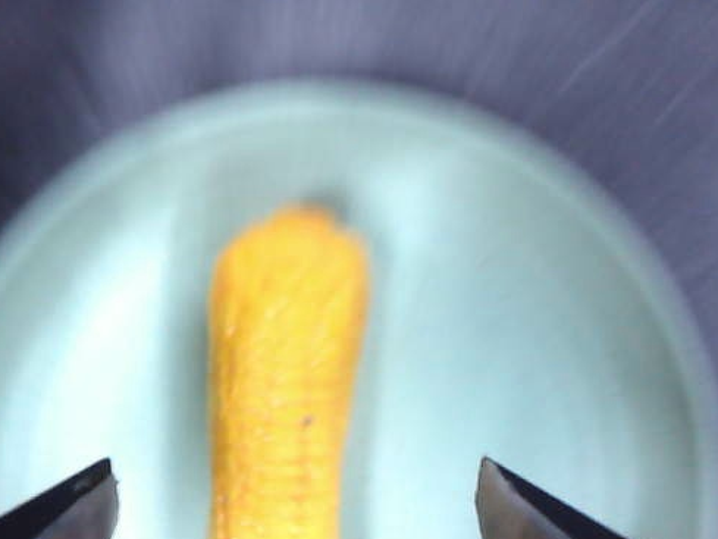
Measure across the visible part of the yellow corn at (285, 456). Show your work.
Actual size ≈ 2.9 cm
Opposite edges: (214, 450), (339, 461)
Apparent size = √((339 − 214)² + (461 − 450)²) = 125 px
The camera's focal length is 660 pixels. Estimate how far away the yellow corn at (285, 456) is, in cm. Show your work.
Distance = focal length × actual size / apparent size = 660 × 2.9 / 125 = 15.3 cm
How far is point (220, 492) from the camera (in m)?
0.15
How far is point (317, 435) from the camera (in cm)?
14.9
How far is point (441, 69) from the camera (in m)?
0.19
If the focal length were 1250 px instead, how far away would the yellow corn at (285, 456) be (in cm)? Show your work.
Distance = focal length × actual size / apparent size = 1250 × 2.9 / 125 = 29.0 cm
